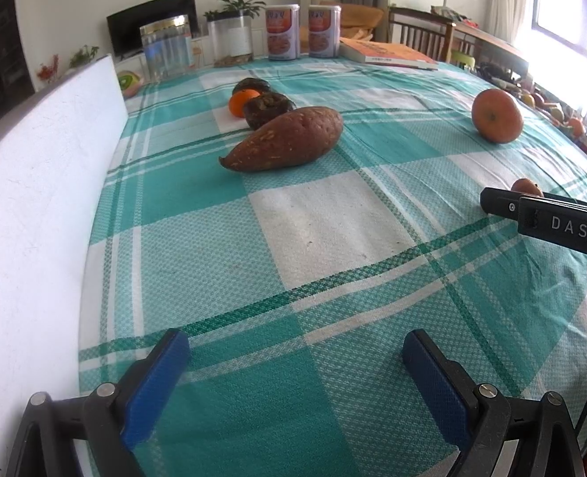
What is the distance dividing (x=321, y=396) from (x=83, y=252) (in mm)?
169

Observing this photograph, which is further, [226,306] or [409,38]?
[409,38]

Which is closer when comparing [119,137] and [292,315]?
[292,315]

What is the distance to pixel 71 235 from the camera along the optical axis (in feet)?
0.440

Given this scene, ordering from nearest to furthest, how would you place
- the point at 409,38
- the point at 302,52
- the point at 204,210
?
1. the point at 204,210
2. the point at 302,52
3. the point at 409,38

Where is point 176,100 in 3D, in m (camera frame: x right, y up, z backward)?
(-0.163, 0.195, -0.324)

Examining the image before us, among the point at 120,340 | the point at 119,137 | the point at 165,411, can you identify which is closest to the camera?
the point at 165,411

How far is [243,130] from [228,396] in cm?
22.1

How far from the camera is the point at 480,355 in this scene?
0.099 metres

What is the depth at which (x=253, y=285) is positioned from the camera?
0.429 ft

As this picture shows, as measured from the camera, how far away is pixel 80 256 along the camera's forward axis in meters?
0.140

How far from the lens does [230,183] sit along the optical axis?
185 millimetres

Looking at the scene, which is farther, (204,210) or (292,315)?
(204,210)

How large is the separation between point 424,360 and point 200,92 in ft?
1.318

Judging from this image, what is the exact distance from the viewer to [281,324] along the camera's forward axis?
0.117 metres

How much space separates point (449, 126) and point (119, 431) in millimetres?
365

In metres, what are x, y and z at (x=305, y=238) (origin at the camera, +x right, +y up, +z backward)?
(0.006, 0.000, -0.149)

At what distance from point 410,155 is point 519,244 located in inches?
4.51

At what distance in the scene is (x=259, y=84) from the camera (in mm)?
266

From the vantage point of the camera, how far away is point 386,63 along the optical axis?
446mm

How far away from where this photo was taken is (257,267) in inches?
5.41

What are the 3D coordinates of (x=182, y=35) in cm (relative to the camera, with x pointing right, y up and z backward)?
(-19.5, 36.8, -36.0)

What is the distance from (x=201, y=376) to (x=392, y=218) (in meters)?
0.135
